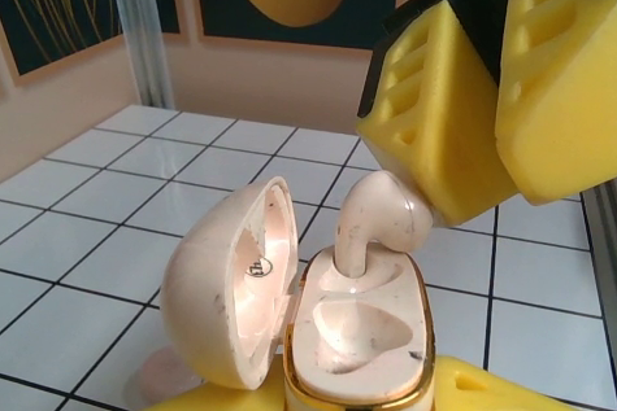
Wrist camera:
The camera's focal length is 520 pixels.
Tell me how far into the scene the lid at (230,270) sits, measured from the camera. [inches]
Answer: 2.9 in
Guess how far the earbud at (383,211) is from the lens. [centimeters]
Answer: 9.4 cm
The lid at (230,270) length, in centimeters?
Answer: 3.3 cm
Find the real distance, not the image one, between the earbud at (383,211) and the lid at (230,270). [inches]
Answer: 1.3 in
